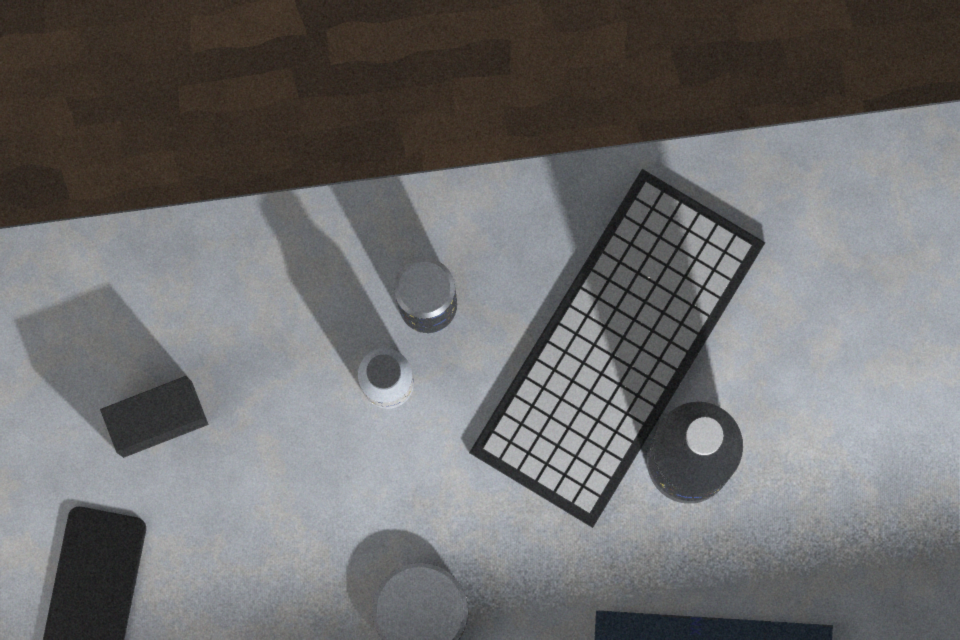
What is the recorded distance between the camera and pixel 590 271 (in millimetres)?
3508

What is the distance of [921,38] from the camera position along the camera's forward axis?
14.618 feet

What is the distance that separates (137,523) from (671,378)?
0.50 m

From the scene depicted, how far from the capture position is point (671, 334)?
3.50m

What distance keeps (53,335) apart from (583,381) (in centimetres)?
48.1

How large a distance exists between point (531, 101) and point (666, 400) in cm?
101.6

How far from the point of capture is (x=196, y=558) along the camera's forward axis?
137.68 inches

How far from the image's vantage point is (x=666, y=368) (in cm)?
349.4

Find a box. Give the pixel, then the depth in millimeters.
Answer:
(154,416), 3447 millimeters

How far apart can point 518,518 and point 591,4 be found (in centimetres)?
111.0

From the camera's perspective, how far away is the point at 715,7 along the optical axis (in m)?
4.46

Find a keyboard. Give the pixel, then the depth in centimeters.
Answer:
[617, 348], 350.0 centimeters

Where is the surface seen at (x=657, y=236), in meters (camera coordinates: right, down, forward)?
(0.160, -0.075, 3.510)

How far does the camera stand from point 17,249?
3.53 m

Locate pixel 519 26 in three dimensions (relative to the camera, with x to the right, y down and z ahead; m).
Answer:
(0.045, -0.336, 4.462)

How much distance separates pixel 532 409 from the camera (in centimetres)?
349.2
